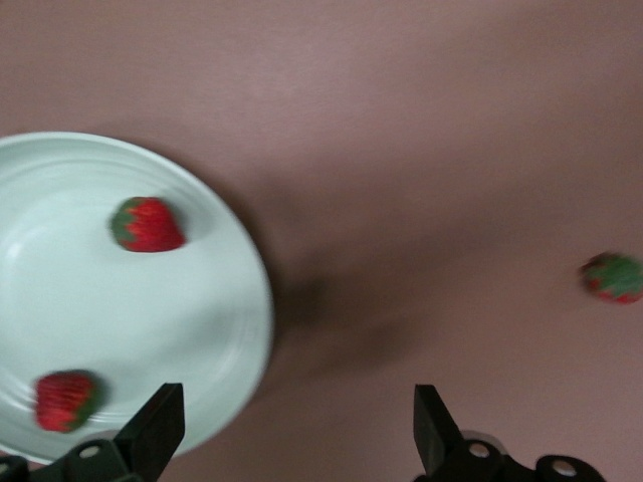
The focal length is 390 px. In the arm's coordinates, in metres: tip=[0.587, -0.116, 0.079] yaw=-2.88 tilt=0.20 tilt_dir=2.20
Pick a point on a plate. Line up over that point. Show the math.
Plate: pixel (90, 301)
Spot straight below the gripper: (298, 307)
Gap right in the picture ≈ -0.123 m
Gap up in the picture ≈ 0.011 m
Picture right, in the arm's axes = (cos(yaw), sin(yaw)) = (cos(-2.88), sin(-2.88)) = (-0.966, -0.259)
Picture up, in the arm's axes = (-sin(yaw), cos(yaw)) = (0.259, -0.966)
Move = gap right · picture right + gap up · picture up = -0.123 · (-0.966, -0.259) + 0.011 · (0.259, -0.966) = (0.122, 0.021) m
Goal = tip + move = (0.587, -0.116) + (0.122, 0.021) = (0.709, -0.095) m
Length of the move = √(0.122² + 0.021²) = 0.124 m
Already lined up (within 0.02 m)? 0.124 ≥ 0.02, so no
